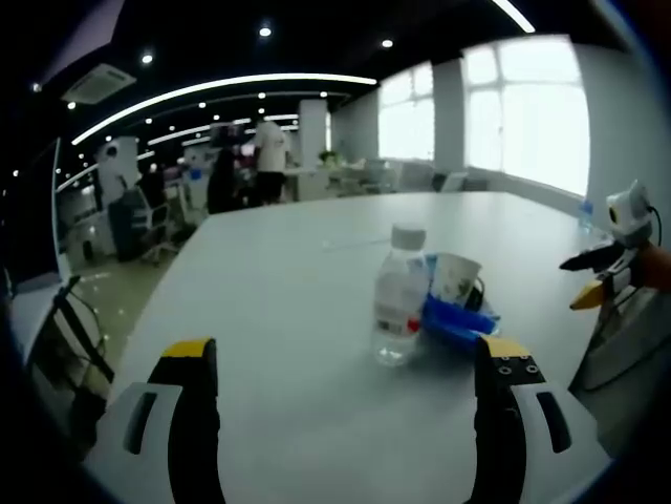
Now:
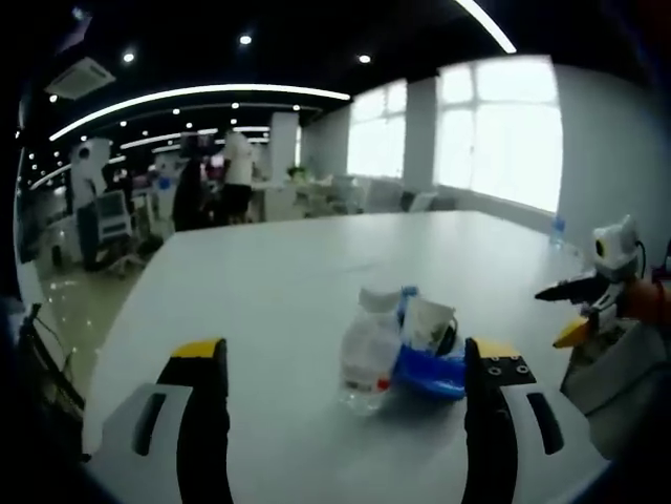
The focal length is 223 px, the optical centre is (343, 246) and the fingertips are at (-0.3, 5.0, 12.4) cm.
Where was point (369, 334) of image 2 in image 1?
[400, 275]
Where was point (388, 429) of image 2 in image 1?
[416, 379]
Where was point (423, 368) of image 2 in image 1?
[451, 317]
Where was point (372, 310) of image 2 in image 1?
[403, 247]
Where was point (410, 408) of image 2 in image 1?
[438, 359]
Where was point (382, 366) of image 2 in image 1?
[411, 307]
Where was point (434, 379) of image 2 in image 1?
[463, 328]
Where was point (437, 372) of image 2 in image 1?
[465, 323]
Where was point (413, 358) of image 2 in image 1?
[442, 308]
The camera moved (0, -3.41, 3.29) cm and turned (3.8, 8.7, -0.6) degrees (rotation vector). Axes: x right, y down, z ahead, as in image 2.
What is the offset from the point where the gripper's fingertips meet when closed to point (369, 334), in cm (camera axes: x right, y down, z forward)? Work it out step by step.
Match in image 1: (400, 275)
Lens distortion: too large to triangulate
Estimated depth ~ 16.8 cm
Right of the camera ~ 2.0 cm
Down from the camera ~ 7.0 cm
From the fingertips = (right, down, depth) - fingertips = (2.0, 7.0, 16.8) - (-0.3, 5.0, 12.4) = (2.3, 2.0, 4.4) cm
Is that point where the fingertips would close? no
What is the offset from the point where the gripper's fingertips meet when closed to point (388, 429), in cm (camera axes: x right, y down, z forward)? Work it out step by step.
Match in image 1: (416, 379)
Lens distortion: too large to triangulate
Estimated depth ~ 18.5 cm
Right of the camera ~ 5.0 cm
Down from the camera ~ 20.7 cm
From the fingertips = (right, down, depth) - fingertips = (5.0, 20.7, 18.5) - (-0.3, 5.0, 12.4) = (5.3, 15.7, 6.1) cm
Is that point where the fingertips would close? no
